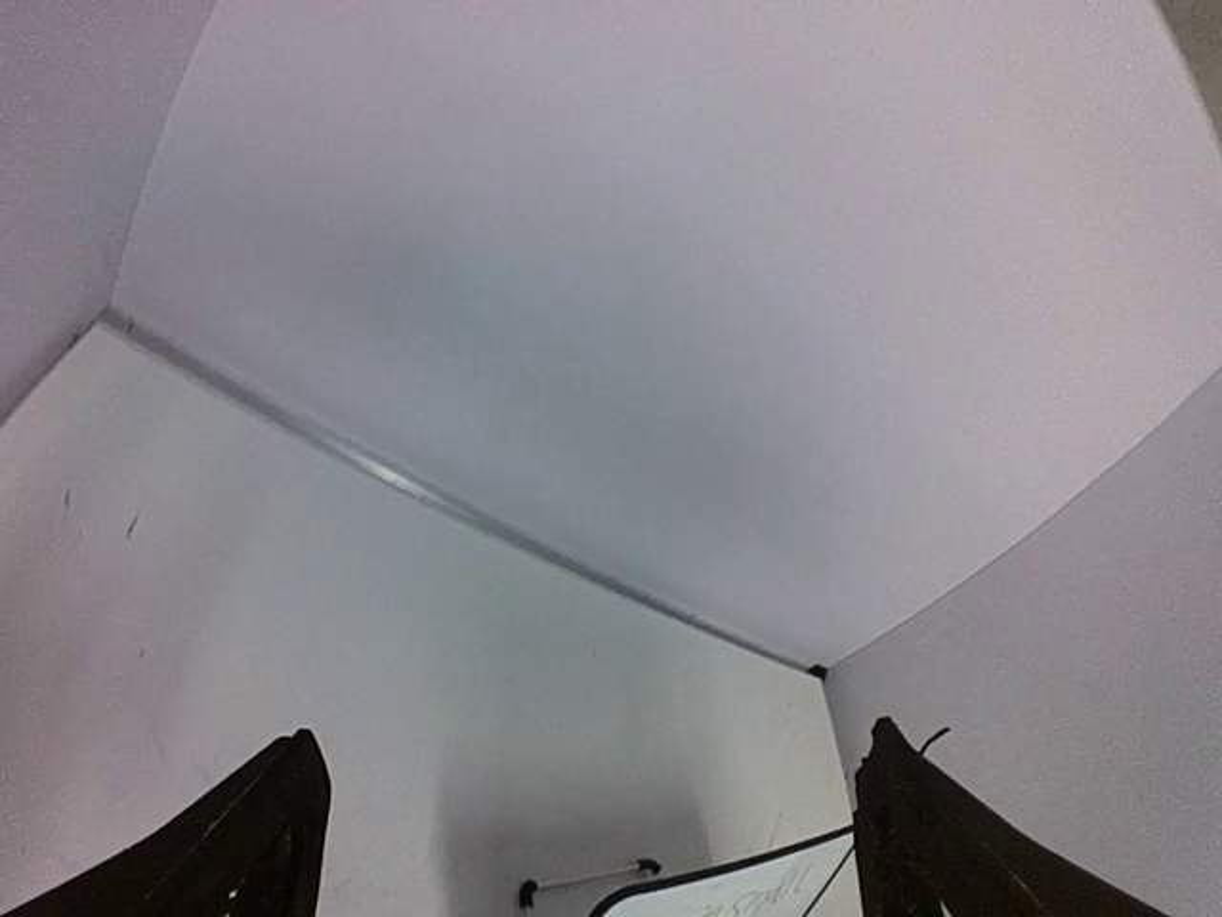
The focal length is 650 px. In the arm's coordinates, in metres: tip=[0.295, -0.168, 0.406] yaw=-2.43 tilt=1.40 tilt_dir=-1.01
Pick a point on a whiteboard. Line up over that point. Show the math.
Whiteboard: at (778, 883)
Going straight down, the gripper lands at: (189, 906)
Offset right in the image ≈ 0.365 m
Offset up in the image ≈ 0.068 m
Image right, in the arm's axes = (cos(yaw), sin(yaw)) = (cos(-2.43), sin(-2.43)) = (-0.757, -0.653)
Image up, in the arm's axes = (-sin(yaw), cos(yaw)) = (0.653, -0.757)
Move = offset right × image right + offset up × image up = 0.365 × (-0.757, -0.653) + 0.068 × (0.653, -0.757) = (-0.232, -0.290) m
New position = tip + move = (0.295, -0.168) + (-0.232, -0.290) = (0.063, -0.458) m
Length of the move = √((-0.232)² + (-0.290)²) = 0.371 m
Lined up to begin with (within 0.02 m)? 0.371 ≥ 0.02, so no
